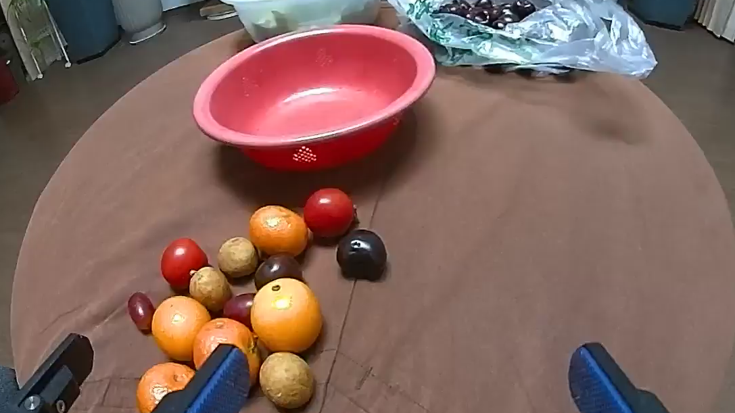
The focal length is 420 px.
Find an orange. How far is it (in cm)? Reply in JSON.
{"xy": [288, 322], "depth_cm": 19.4}
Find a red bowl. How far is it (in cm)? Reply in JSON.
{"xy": [306, 99], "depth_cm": 37.3}
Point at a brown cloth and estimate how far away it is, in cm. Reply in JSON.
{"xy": [543, 218], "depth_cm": 27.1}
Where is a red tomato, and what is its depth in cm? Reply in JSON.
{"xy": [182, 255], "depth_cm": 22.8}
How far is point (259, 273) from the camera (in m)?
0.22
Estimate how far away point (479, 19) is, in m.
0.42
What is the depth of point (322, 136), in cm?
24.5
